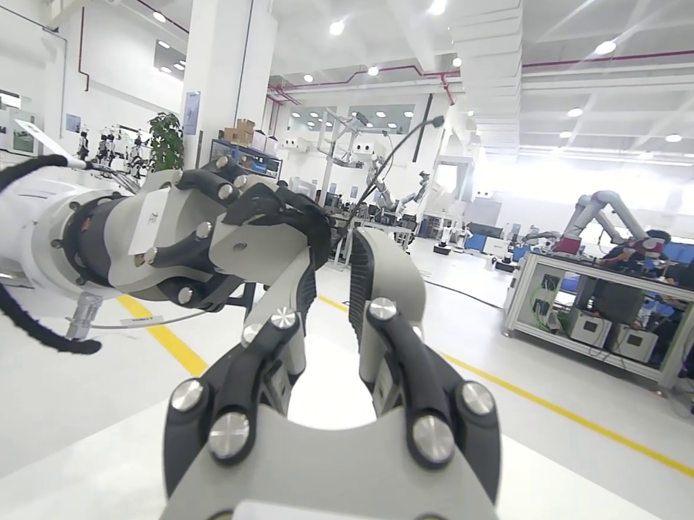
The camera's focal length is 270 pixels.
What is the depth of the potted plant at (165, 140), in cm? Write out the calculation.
Real size ≈ 57.3 cm
Edge pixels: (150, 142), (181, 139)
Size in the image = √((181 - 150)² + (142 - 139)²) = 31 px
Distance from the camera = focal length × real size / size in the image = 270 × 57.3 / 31 = 499.1 cm
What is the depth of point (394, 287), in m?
0.093
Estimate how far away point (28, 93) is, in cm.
515.1
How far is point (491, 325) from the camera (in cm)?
307.5
